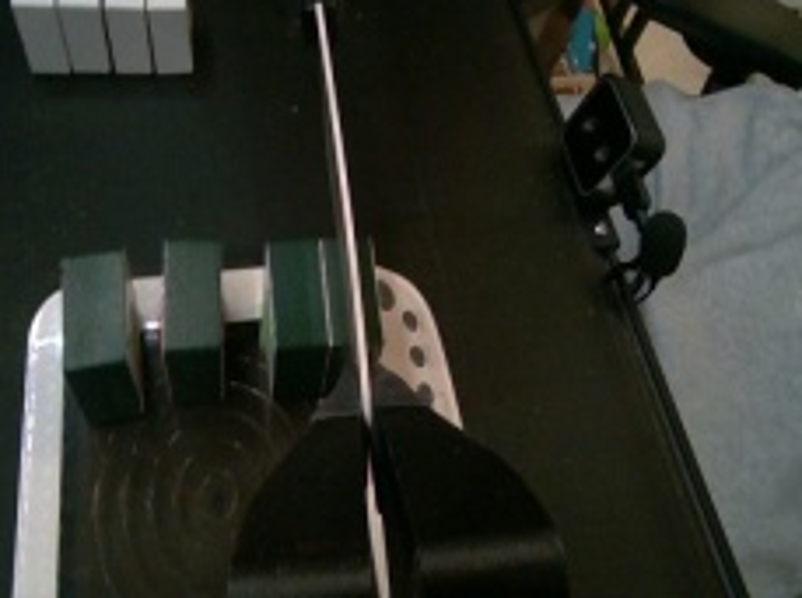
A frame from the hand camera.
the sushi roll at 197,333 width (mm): 20
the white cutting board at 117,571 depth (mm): 197
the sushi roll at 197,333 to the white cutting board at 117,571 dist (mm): 71
